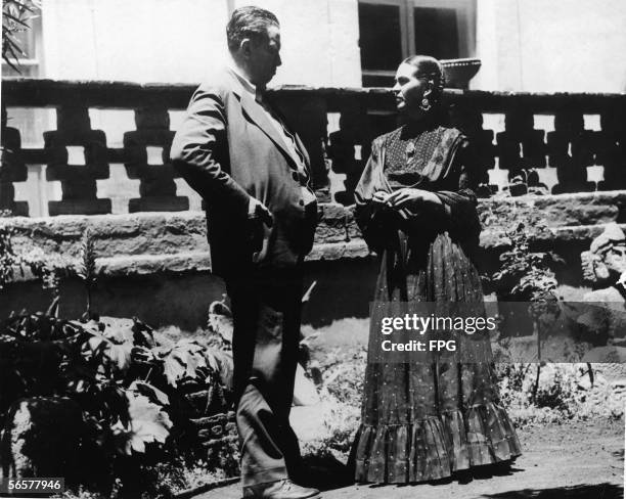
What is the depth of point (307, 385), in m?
4.398
